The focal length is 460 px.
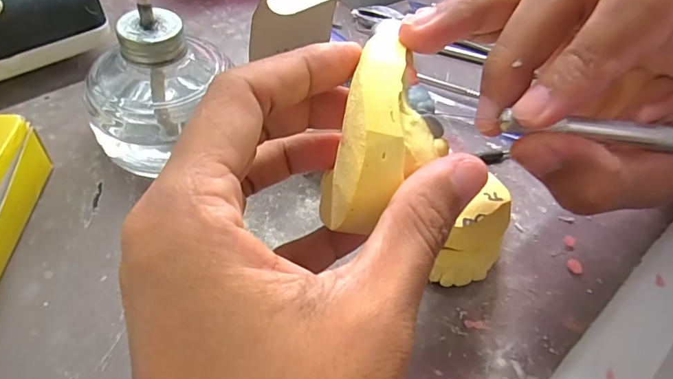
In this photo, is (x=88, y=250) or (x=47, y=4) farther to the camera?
(x=47, y=4)

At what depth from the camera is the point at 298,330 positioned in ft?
0.340

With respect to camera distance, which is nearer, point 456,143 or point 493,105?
point 493,105

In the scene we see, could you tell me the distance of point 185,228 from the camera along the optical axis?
10.2 cm

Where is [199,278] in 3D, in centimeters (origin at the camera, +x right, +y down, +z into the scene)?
(-2.9, 1.9, 10.0)

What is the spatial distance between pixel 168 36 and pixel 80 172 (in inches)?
3.45

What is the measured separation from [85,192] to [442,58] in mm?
242

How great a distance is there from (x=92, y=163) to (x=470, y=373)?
8.16 inches

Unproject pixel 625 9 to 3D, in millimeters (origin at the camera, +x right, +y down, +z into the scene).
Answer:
(75, -46, 116)

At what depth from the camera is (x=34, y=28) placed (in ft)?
0.820

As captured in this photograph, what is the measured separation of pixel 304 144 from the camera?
0.166 metres

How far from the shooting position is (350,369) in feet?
0.327

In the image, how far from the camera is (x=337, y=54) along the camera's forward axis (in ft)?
0.452

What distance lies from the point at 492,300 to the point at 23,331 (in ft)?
0.641

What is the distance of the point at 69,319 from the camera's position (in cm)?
19.1

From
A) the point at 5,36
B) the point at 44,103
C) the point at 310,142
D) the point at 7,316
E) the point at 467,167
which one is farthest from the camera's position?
the point at 44,103

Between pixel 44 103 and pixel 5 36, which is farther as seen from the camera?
pixel 44 103

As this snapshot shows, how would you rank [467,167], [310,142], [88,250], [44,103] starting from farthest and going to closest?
[44,103] → [88,250] → [310,142] → [467,167]

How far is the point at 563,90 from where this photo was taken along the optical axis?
0.415 feet

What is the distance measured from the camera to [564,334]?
20.3 cm

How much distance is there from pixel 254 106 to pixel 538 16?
0.285 feet

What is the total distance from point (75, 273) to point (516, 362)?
191 millimetres

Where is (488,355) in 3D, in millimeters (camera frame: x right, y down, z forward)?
(64, 69, 195)
